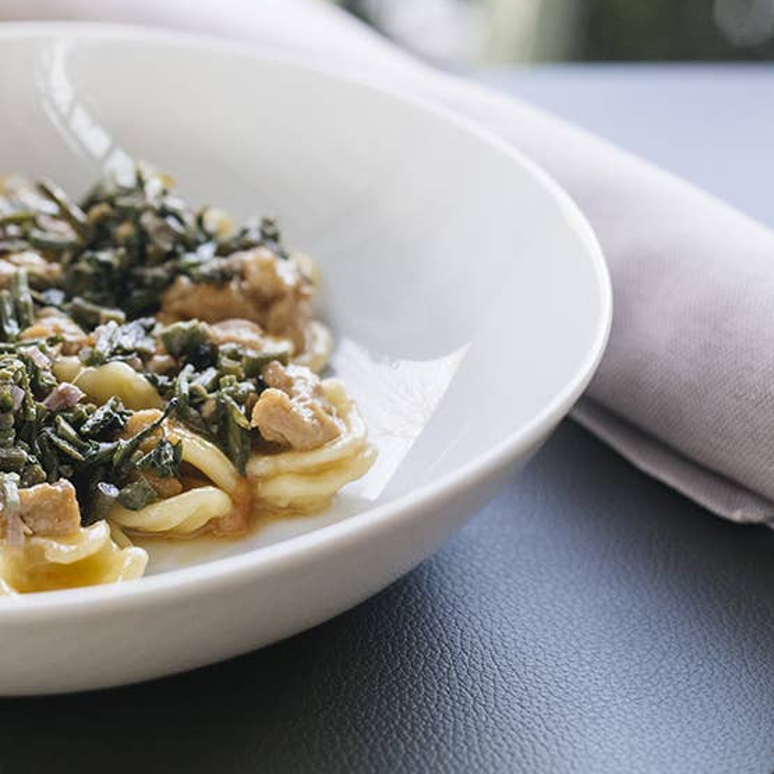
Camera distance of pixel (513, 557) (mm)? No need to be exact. 426 mm
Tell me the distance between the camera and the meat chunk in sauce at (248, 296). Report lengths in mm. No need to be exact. 478 mm
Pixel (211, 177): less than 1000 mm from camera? yep
